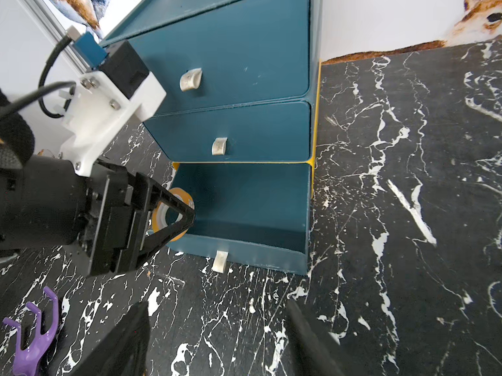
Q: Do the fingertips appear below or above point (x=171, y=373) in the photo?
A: above
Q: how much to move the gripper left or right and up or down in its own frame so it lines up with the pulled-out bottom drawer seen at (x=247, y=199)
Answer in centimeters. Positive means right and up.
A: [4.0, -7.1]
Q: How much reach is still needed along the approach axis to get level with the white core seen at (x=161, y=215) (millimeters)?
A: 121
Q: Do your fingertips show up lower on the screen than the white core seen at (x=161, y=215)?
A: yes
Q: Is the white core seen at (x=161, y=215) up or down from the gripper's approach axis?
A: down
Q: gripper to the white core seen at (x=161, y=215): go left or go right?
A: left
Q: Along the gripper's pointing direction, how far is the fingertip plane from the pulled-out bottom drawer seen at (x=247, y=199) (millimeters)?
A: 219
